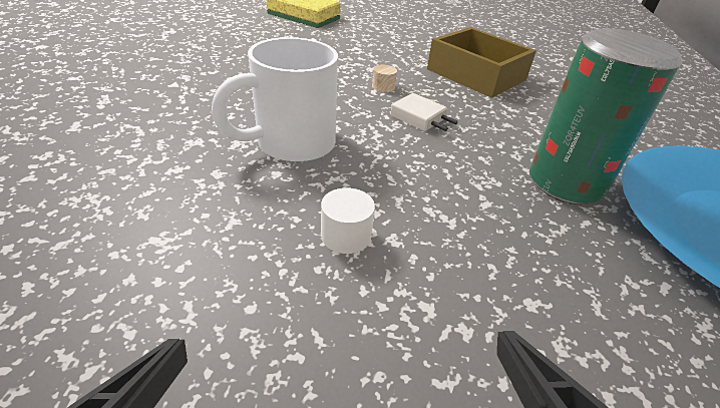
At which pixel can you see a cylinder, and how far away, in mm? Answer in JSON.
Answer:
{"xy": [347, 220], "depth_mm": 266}

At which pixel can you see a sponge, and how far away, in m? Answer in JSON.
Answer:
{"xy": [303, 7], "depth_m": 0.610}

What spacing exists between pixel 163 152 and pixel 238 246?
131mm

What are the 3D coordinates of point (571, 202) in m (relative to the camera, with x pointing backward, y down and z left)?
(-0.337, -0.001, -0.173)

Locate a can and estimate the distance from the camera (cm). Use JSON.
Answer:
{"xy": [602, 112], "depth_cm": 28.7}

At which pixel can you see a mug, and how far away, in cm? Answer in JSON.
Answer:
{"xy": [286, 98], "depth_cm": 32.4}

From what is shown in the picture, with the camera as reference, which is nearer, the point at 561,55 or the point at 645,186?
the point at 645,186

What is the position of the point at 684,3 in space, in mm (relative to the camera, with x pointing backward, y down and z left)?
(-882, -430, -696)

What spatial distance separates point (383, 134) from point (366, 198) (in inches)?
5.39

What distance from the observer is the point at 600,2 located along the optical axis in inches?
34.50

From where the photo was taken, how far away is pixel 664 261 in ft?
0.97

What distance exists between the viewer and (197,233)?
289 millimetres

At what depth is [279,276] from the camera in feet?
0.87

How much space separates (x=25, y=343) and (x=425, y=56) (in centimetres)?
50.8

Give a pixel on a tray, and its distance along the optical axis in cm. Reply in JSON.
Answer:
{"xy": [476, 66], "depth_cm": 48.0}

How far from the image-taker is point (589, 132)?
0.30 meters

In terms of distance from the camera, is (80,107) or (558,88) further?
(558,88)

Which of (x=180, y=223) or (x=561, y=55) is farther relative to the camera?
(x=561, y=55)

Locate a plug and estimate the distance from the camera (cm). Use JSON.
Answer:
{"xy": [420, 112], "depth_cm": 41.3}

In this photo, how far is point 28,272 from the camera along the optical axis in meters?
0.26

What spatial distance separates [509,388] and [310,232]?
159mm

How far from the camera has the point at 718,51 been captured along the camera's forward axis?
0.75 m

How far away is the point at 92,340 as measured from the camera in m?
0.23
